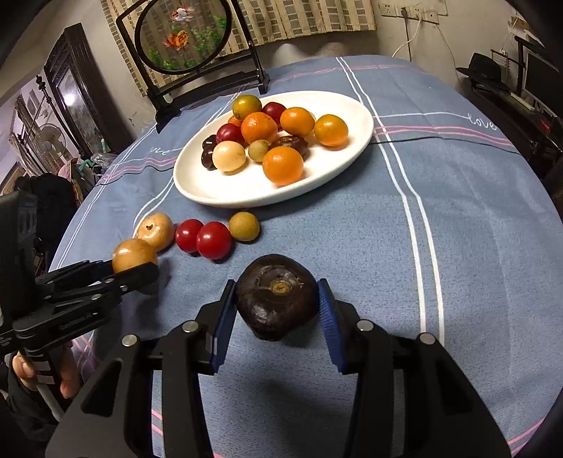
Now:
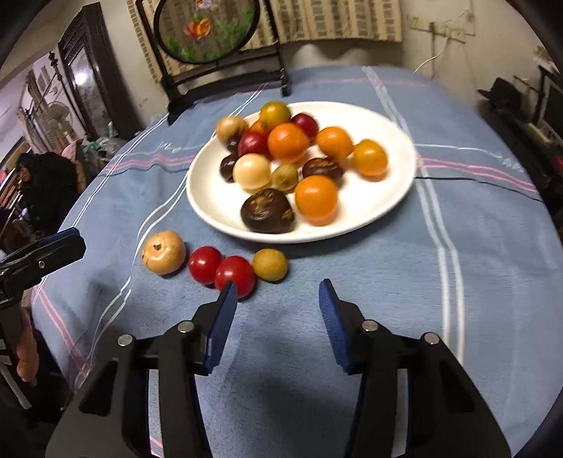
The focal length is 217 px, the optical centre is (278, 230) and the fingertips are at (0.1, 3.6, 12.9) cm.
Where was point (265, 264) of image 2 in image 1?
[238, 224]
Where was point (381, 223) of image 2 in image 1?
[345, 182]
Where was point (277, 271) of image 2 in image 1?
[250, 231]
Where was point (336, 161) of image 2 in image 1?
[300, 137]
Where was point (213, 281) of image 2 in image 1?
[196, 248]
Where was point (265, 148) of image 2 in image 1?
[240, 136]
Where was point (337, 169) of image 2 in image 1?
[300, 142]
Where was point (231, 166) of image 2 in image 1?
[210, 154]
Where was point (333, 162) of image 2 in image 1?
[297, 137]
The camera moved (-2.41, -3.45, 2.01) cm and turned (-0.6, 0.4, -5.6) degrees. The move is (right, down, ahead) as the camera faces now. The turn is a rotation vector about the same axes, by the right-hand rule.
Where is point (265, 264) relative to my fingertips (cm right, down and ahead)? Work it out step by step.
In image 1: (238, 224)
Lens distortion: small
With the camera's turn undone = (238, 224) rotated by (0.6, -0.4, 5.6) degrees = (237, 218)
Parallax in y = 218 - 264 = -46 px
Pixels from centre = 218 - 230 = -12 px
Depth = (focal length · move down - pixels from centre · move ahead) / parallax = (217 · (-3.45) - (-12) · 2.01) / (-46) = (-748.65 - (-24.12)) / (-46) = -724.53 / (-46) = 15.8 cm
Right of the camera = (x - centre x) · depth / focal length = (265 - 278) · 15.8 / 217 = -0.9 cm
Down from the camera = (y - centre y) · depth / focal length = (264 - 230) · 15.8 / 217 = 2.5 cm
Offset = (right, down, depth) - fingertips = (-0.9, 2.5, 15.8) - (0.1, 3.6, 12.9) = (-1.0, -1.1, 2.9) cm
Between the fingers? no
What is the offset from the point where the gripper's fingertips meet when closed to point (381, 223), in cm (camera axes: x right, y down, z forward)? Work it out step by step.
In image 1: (345, 182)
Lens distortion: small
With the camera's turn undone = (345, 182) rotated by (0.6, -0.4, 5.6) degrees = (348, 186)
Parallax in y = 186 - 223 = -37 px
Pixels from centre = 186 - 230 = -44 px
Depth = (focal length · move down - pixels from centre · move ahead) / parallax = (217 · (-3.45) - (-44) · 2.01) / (-37) = (-748.65 - (-88.44)) / (-37) = -660.21 / (-37) = 17.8 cm
Right of the camera ≈ 9.1 cm
Down from the camera ≈ -0.6 cm
Offset = (right, down, depth) - fingertips = (9.1, -0.6, 17.8) - (0.1, 3.6, 12.9) = (9.0, -4.2, 4.9) cm
Between the fingers? no
